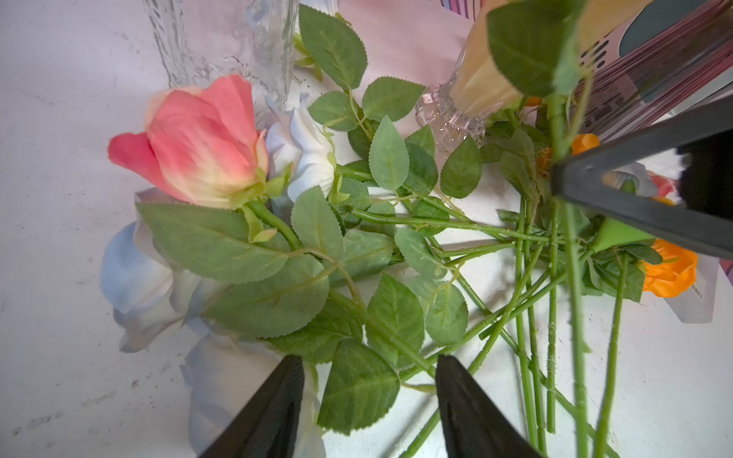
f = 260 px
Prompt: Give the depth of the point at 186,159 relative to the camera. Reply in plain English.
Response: Measured from the camera, the point at 186,159 is 107 mm away.

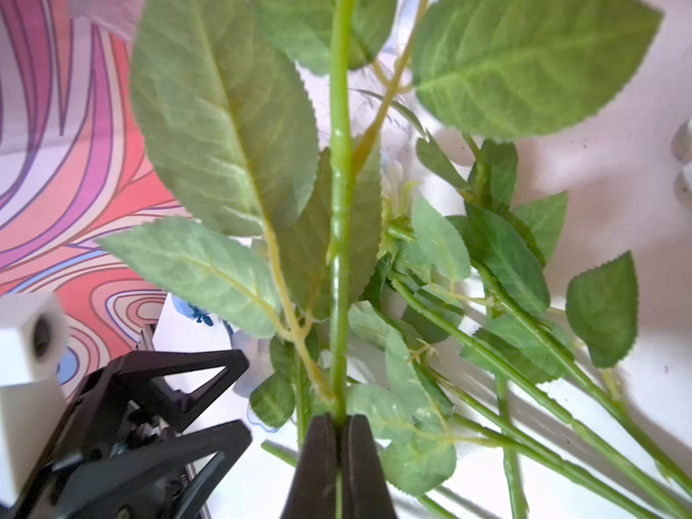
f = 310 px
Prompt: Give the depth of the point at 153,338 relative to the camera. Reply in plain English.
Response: Measured from the camera, the point at 153,338 is 536 mm away.

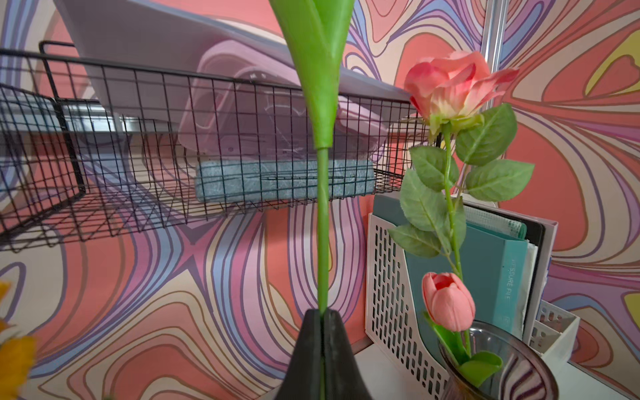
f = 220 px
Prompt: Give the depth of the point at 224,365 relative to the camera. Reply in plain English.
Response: Measured from the camera, the point at 224,365 is 380 mm away.

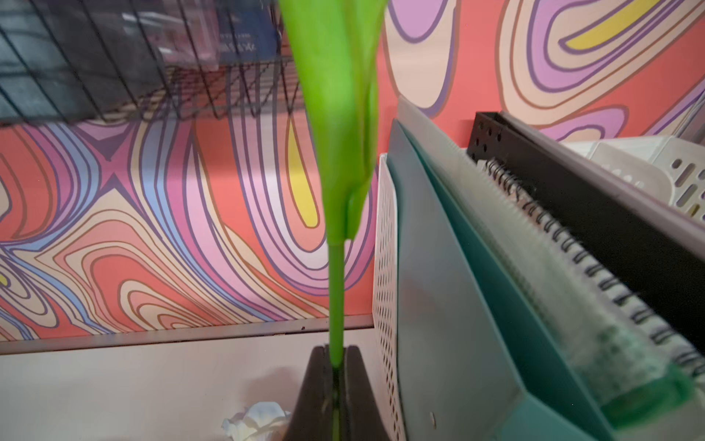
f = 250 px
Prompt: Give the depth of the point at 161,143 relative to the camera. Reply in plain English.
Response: Measured from the camera, the point at 161,143 is 286 mm away.

